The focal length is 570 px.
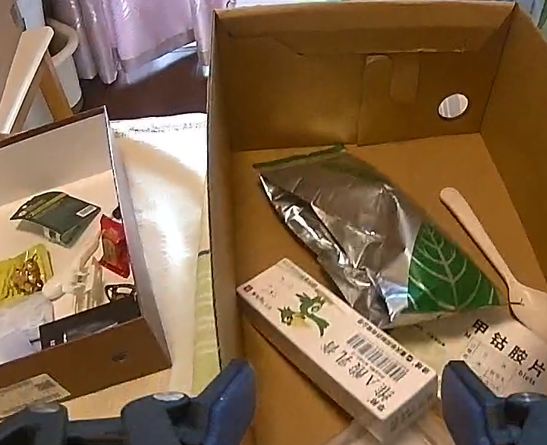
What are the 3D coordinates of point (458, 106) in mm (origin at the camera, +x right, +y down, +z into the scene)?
(142, -91, 417)

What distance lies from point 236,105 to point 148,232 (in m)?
0.368

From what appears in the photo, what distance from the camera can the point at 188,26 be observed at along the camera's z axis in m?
1.683

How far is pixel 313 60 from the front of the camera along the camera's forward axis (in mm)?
372

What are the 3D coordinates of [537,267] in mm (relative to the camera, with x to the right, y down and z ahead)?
(181, 31, 359)

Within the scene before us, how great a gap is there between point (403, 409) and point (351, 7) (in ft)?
0.798

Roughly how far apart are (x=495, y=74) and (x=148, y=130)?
1.929 feet

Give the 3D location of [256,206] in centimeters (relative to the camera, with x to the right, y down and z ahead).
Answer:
(-1.2, -1.1, 40.2)

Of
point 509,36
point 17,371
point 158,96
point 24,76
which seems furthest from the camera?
point 158,96

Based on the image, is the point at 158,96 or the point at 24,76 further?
the point at 158,96

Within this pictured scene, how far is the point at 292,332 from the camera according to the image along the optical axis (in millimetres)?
297

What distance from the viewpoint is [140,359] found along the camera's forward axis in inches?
22.87

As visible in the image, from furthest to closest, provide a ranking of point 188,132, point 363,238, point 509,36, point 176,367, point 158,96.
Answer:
point 158,96, point 188,132, point 176,367, point 509,36, point 363,238

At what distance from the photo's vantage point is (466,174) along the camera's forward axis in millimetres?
416

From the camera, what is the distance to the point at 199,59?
1732 mm

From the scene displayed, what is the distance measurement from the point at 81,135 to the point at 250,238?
46.8 centimetres

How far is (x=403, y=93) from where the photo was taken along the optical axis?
399mm

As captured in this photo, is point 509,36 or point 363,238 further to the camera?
point 509,36

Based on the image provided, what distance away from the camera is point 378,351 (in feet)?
0.907

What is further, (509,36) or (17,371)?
(17,371)

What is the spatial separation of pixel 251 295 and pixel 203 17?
1.479 m

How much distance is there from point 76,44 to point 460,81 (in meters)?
1.320

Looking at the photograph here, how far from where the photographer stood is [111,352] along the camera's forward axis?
55.5 centimetres
